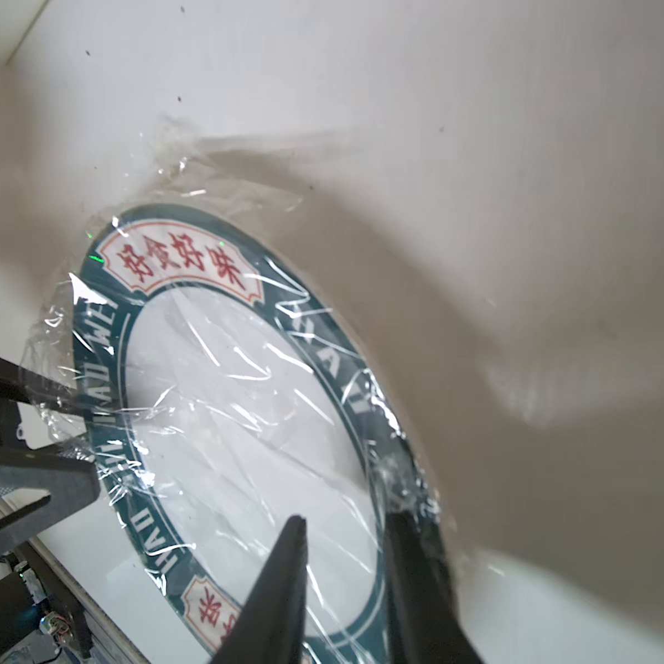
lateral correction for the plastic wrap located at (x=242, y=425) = Left.
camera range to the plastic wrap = 12.5 cm.
